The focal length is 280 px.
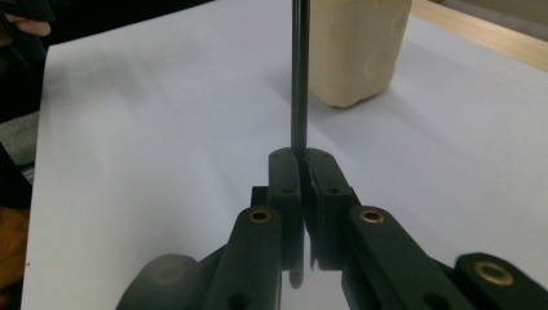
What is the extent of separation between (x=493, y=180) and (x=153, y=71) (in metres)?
0.386

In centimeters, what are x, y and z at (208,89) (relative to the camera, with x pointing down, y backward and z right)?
(-7.7, -32.8, -7.5)

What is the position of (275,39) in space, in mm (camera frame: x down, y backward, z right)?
(-162, -391, 4)

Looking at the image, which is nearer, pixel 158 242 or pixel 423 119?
pixel 158 242

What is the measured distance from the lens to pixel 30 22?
28.5 cm

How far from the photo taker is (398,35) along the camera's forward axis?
0.238 metres

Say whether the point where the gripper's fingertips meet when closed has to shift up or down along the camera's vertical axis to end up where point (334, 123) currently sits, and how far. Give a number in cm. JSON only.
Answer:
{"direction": "up", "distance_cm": 3.9}

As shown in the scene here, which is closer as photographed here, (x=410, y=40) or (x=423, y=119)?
(x=423, y=119)

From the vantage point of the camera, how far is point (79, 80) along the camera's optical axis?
37.9 cm

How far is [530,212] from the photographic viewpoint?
0.191 m

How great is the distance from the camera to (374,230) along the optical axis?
0.201ft

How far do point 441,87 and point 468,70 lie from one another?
1.78 inches

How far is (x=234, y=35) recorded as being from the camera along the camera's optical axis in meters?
0.413

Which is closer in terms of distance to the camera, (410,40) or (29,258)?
(29,258)

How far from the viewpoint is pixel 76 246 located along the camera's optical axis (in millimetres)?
215

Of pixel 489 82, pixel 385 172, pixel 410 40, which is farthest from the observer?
pixel 410 40

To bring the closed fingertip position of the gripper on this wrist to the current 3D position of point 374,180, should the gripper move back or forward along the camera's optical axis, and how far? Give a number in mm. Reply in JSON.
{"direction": "forward", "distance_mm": 110}

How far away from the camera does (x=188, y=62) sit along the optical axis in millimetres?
375

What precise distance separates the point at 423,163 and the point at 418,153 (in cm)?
1.1

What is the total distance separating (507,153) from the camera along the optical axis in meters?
0.225

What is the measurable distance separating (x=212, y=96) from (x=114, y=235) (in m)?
0.175

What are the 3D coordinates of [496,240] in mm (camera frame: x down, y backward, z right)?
(56, -182, 146)

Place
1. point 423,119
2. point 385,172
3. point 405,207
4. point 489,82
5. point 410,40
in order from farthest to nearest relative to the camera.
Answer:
point 410,40 > point 489,82 > point 423,119 > point 385,172 > point 405,207

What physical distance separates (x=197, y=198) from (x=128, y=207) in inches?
2.32

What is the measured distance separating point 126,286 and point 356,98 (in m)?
0.245

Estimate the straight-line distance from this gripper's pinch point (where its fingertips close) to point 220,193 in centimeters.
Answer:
13.2

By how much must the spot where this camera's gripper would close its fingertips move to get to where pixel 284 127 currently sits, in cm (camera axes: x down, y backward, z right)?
(-3.6, -16.1, 0.2)
